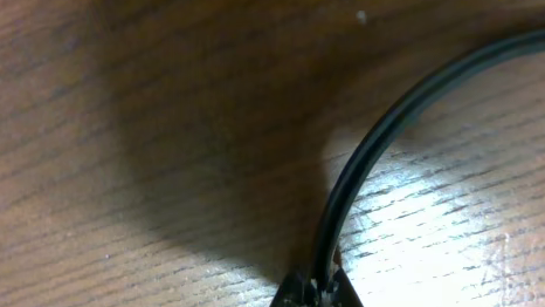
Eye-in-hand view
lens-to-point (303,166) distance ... 82mm
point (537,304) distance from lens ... 89mm
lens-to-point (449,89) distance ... 72mm
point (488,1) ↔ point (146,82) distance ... 66mm
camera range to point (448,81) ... 72mm
